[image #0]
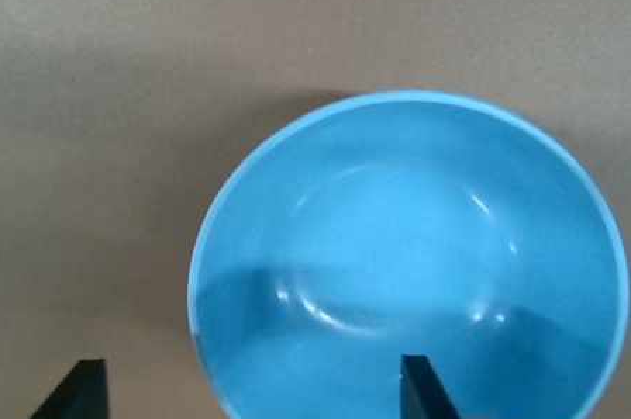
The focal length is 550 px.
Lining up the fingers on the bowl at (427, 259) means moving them 0.063 metres to the right and 0.022 metres up.
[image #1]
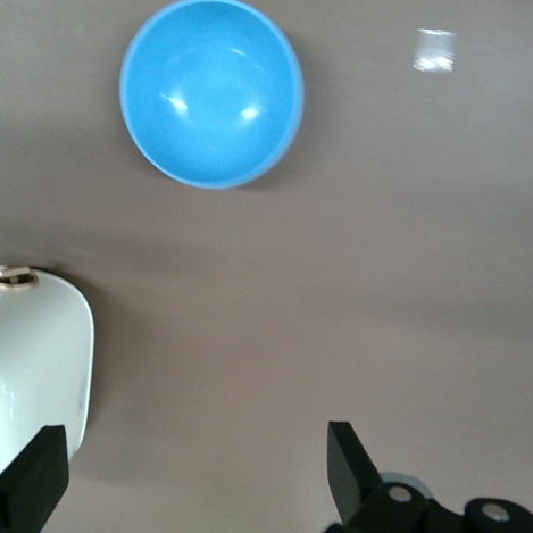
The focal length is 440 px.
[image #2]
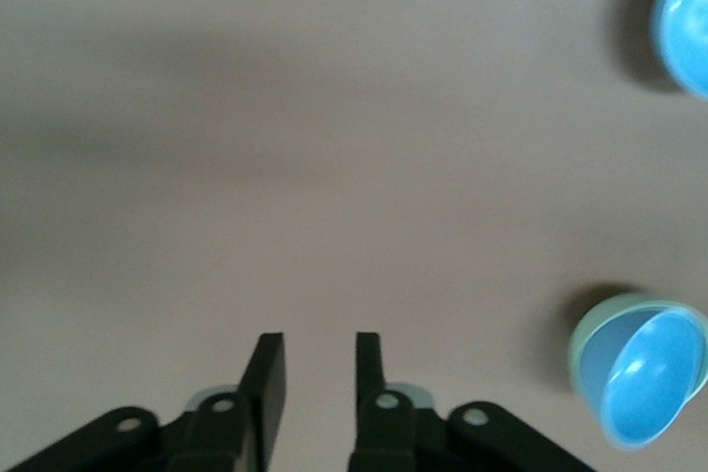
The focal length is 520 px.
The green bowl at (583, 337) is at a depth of 0.484 metres.
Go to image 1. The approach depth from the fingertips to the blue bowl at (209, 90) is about 0.224 metres.
